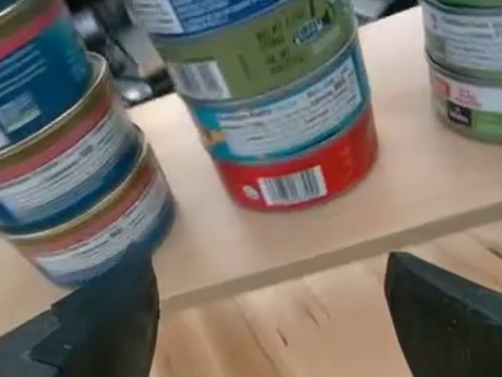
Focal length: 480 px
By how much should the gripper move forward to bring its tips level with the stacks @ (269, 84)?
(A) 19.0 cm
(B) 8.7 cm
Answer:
(B) 8.7 cm
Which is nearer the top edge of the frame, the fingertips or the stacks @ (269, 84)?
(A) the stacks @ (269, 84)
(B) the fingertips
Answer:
(A) the stacks @ (269, 84)
